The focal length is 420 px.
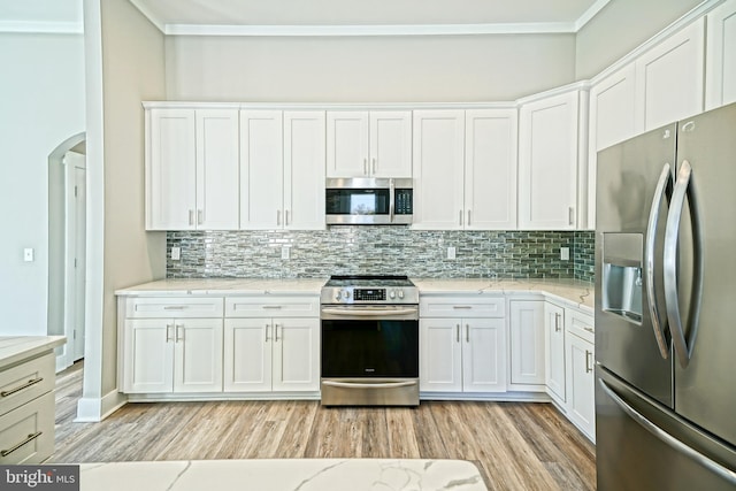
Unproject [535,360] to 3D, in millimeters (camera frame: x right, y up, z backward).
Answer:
(1330, -914, -3303)

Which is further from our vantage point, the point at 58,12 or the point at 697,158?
the point at 58,12

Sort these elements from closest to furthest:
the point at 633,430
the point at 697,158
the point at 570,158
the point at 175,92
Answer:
1. the point at 697,158
2. the point at 633,430
3. the point at 570,158
4. the point at 175,92

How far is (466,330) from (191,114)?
298 centimetres

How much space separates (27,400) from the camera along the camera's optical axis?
1.53m

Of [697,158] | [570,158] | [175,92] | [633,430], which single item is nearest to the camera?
[697,158]

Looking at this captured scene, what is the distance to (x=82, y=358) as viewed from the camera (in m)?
4.54

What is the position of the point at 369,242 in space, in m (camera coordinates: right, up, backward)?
(0.02, 0.03, -3.98)

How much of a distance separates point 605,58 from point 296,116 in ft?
8.67

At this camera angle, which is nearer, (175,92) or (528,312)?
(528,312)

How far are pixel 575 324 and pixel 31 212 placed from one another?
485cm

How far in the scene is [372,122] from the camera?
3.64 metres

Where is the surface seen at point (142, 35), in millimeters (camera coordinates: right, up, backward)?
(-1936, 1803, -3561)

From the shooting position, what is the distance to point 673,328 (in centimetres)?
135

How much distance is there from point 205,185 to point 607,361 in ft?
10.7

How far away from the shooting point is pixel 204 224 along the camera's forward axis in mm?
3682

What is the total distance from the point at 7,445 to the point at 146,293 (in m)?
1.90

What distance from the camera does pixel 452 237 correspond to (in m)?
3.98

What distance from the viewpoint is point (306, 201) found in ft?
12.0

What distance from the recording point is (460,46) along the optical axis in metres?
3.95

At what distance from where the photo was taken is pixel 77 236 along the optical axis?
14.3ft

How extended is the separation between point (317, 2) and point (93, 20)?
169 centimetres

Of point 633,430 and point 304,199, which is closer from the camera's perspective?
point 633,430
